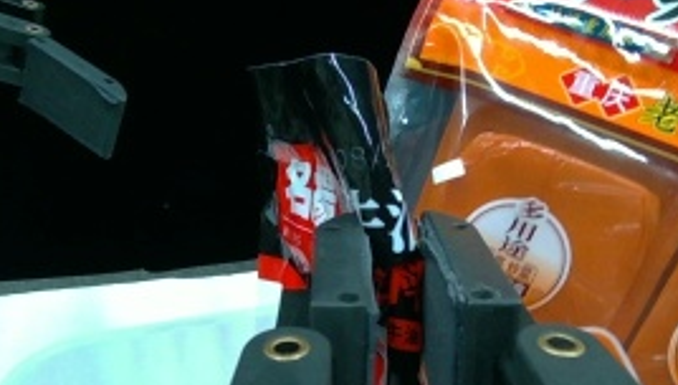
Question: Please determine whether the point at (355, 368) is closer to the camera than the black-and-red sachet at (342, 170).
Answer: Yes.

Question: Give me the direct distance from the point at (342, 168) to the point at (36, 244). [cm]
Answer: 107.3

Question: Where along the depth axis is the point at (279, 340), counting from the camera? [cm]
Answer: 6.9

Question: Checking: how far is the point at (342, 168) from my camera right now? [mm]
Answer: 114

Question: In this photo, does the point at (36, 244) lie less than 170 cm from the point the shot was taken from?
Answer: Yes.

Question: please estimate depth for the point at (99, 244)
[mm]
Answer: 1080

